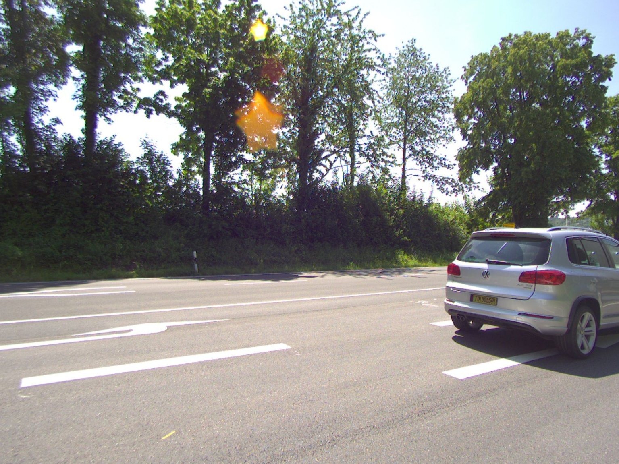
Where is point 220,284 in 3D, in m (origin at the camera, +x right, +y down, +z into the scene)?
(-2.46, 1.40, 10.78)

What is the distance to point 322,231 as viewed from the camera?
24688 mm

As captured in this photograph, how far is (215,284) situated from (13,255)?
922 cm

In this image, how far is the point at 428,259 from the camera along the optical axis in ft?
18.2

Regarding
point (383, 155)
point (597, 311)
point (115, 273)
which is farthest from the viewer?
point (383, 155)

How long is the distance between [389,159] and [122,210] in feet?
54.3

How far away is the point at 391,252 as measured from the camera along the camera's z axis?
26809mm

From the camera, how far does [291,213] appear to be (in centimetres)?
2386

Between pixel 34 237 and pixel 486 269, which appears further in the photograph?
pixel 34 237

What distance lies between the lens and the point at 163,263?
1746 centimetres

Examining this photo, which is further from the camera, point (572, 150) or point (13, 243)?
point (572, 150)

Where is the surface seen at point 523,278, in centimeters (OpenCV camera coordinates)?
(248, 52, 474)

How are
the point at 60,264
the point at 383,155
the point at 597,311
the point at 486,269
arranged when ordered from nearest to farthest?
the point at 486,269 → the point at 597,311 → the point at 60,264 → the point at 383,155

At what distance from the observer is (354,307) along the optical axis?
8151 millimetres

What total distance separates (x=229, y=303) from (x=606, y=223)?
5679cm

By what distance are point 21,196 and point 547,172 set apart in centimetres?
3296

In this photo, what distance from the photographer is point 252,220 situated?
21994 mm

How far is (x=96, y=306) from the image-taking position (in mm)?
7354

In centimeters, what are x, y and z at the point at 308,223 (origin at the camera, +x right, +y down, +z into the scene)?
(-10, -51, 2419)

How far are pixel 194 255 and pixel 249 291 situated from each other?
9.43 m

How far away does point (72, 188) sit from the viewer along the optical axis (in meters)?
16.6

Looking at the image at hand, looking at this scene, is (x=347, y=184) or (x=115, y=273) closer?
(x=115, y=273)

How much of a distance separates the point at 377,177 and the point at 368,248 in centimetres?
707
